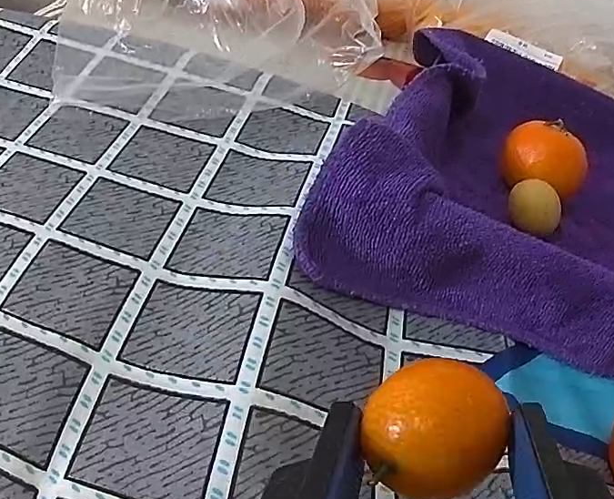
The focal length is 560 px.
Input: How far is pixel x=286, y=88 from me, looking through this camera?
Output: 27.2cm
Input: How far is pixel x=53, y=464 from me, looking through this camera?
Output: 12.4cm
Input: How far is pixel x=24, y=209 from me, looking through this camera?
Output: 18.5cm
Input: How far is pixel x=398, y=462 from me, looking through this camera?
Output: 9.5cm
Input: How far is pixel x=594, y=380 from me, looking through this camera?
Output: 17.7cm
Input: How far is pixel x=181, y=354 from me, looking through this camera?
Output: 15.5cm
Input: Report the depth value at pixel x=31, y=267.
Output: 16.6cm
